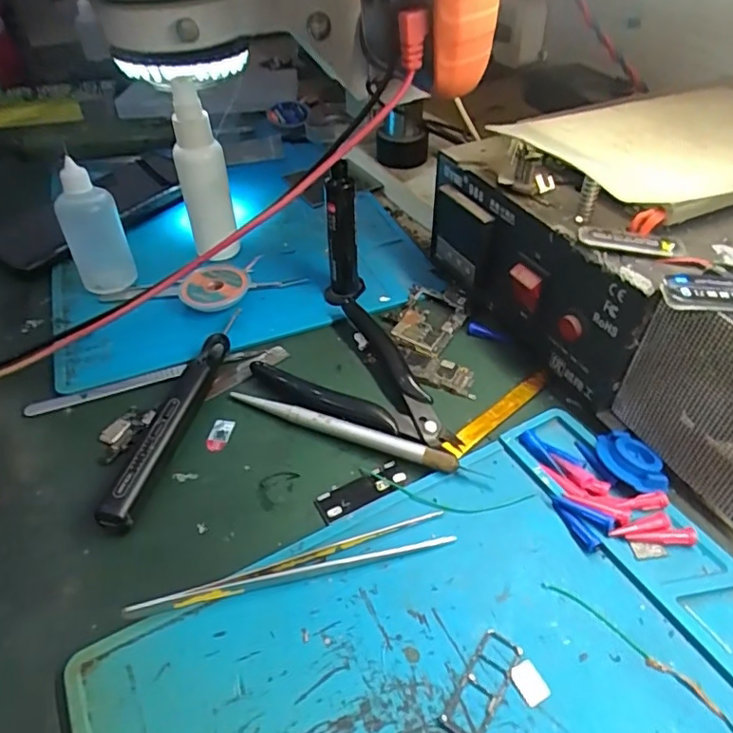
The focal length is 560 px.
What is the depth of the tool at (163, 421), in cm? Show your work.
Opposite edges: (219, 333), (107, 528)
Actual span parallel to the image plane ≈ 11.8 cm
Span in the image = sqrt((219 - 107)^2 + (528 - 333)^2) = 225 px
Depth = focal length * actual span / span in the image = 560 * 11.8 / 225 = 29.4 cm
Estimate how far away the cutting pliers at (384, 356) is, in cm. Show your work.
Opposite edges: (343, 302), (440, 447)
Actual span parallel to the image plane ≈ 9.6 cm
Span in the image = sqrt((440 - 343)^2 + (447 - 302)^2) = 174 px
Depth = focal length * actual span / span in the image = 560 * 9.6 / 174 = 30.9 cm
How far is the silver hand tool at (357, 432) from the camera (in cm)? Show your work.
Opposite edges: (229, 393), (458, 466)
Actual span parallel to the image plane ≈ 12.3 cm
Span in the image = sqrt((458 - 229)^2 + (466 - 393)^2) = 240 px
Depth = focal length * actual span / span in the image = 560 * 12.3 / 240 = 28.7 cm
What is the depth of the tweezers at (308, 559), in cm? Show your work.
Opposite edges: (121, 612), (441, 516)
Actual span parallel to the image plane ≈ 13.8 cm
Span in the image = sqrt((441 - 121)^2 + (612 - 516)^2) = 334 px
Depth = focal length * actual span / span in the image = 560 * 13.8 / 334 = 23.1 cm
